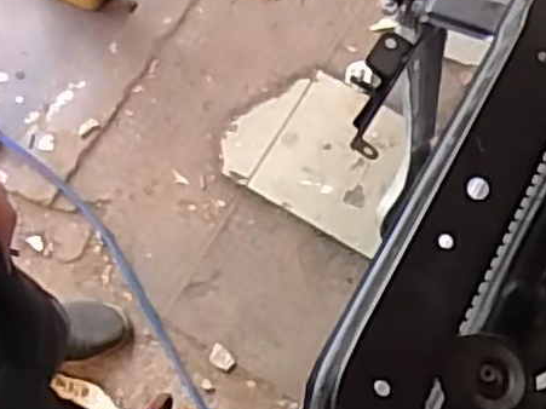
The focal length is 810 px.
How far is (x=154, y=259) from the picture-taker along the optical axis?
1539 mm

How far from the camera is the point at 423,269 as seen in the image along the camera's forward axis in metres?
0.476

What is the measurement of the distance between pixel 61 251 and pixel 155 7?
1.773 feet

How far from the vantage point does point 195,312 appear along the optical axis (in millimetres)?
1516

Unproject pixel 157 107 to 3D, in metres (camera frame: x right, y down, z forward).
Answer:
(-0.230, -0.195, 1.615)

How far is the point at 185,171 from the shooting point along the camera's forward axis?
1585 millimetres

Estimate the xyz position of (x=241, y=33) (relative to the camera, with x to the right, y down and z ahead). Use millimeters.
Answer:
(-66, -357, 1684)

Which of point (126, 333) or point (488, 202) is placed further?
point (126, 333)

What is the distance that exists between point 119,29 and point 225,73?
0.239 m

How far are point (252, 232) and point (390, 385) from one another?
1112mm

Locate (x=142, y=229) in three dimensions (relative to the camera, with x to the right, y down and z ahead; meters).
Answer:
(-0.250, 0.047, 1.550)

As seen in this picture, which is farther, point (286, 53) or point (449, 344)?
point (286, 53)

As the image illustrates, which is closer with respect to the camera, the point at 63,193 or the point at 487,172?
the point at 487,172

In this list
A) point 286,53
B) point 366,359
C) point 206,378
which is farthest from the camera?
point 286,53

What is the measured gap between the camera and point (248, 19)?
5.558 feet

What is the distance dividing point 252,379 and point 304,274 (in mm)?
214

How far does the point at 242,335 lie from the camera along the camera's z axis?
59.26 inches

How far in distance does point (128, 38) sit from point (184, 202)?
0.372m

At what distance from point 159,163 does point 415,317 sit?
116.4 cm

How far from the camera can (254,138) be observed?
1620mm

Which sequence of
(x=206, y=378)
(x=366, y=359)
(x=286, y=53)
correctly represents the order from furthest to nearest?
(x=286, y=53), (x=206, y=378), (x=366, y=359)

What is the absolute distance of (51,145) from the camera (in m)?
1.567

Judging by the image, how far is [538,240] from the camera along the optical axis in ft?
1.827
